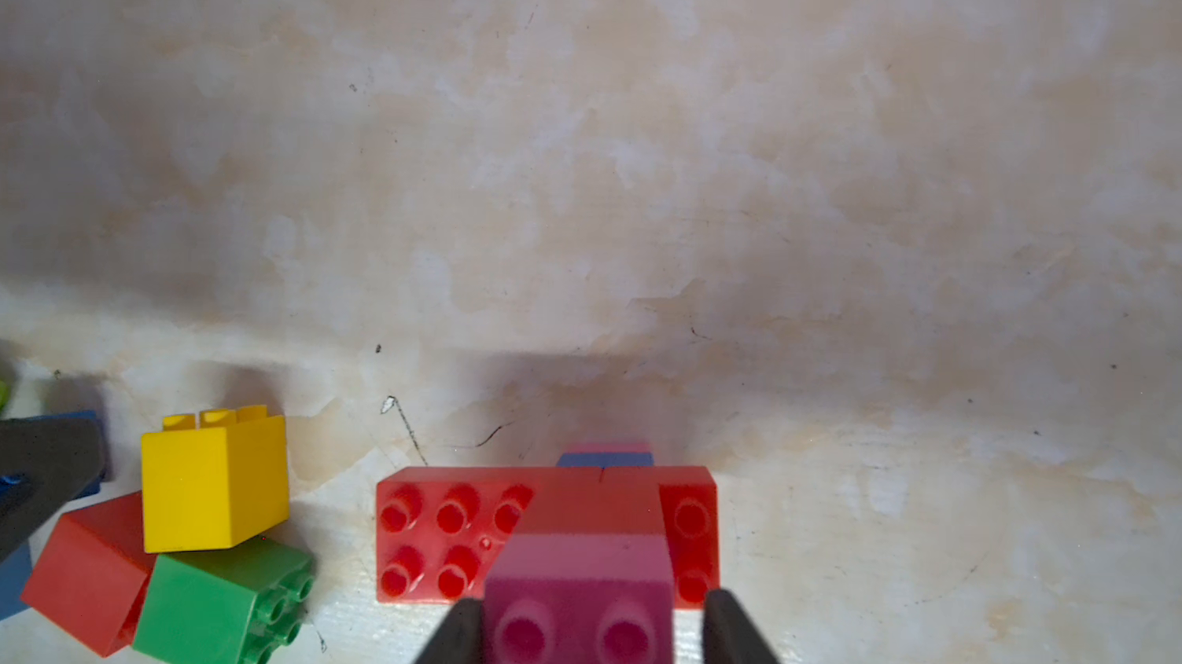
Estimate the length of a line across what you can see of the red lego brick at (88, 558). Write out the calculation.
Actual size ≈ 3.9 cm
Edge pixels: (49, 538), (146, 588)
Apparent size = √((146 - 49)² + (588 - 538)²) = 109 px
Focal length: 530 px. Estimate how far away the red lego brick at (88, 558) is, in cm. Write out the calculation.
Distance from the camera = focal length · actual size / apparent size = 530 · 3.9 / 109 = 19.0 cm
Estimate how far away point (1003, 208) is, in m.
0.195
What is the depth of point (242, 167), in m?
0.218
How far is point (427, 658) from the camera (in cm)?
7.7
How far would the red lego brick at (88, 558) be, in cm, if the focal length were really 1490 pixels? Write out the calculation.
Distance from the camera = focal length · actual size / apparent size = 1490 · 3.9 / 109 = 53.3 cm
